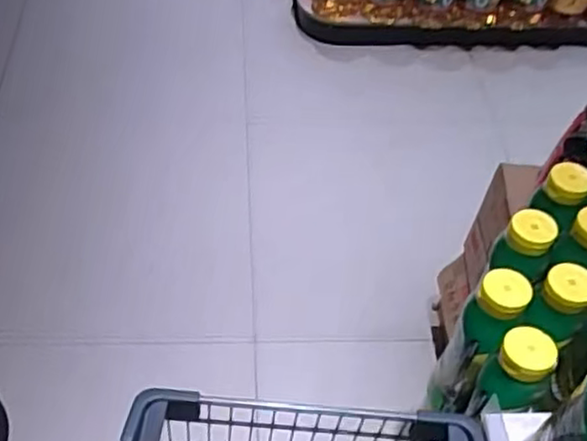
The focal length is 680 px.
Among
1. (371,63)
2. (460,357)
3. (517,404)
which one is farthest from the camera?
(371,63)

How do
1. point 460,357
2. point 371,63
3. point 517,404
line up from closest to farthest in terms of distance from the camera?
point 517,404 < point 460,357 < point 371,63

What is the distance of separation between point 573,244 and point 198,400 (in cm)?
49.6

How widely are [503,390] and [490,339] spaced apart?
2.66 inches

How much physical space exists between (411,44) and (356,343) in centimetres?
132.8

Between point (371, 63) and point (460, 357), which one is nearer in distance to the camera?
point (460, 357)

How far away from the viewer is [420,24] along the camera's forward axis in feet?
8.302

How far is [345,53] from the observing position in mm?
2635

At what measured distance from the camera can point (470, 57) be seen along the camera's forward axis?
2.618m

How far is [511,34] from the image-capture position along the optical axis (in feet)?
8.313

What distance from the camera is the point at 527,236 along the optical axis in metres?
0.805

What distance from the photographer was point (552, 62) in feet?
8.187

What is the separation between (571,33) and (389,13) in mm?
675

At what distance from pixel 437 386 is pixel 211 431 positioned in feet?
1.006

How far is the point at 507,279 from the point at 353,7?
75.20 inches

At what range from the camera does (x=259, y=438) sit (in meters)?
0.788

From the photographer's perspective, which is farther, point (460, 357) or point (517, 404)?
point (460, 357)

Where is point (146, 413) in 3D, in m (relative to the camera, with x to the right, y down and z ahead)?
(-0.151, 0.199, 0.675)

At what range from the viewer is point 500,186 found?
4.514 ft

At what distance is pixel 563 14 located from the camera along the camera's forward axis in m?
2.423

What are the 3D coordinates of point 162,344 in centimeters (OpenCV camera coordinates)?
(-34.5, 32.8, 174.3)

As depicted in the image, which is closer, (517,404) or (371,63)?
(517,404)

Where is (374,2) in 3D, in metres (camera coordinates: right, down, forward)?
(0.272, -0.738, 2.388)
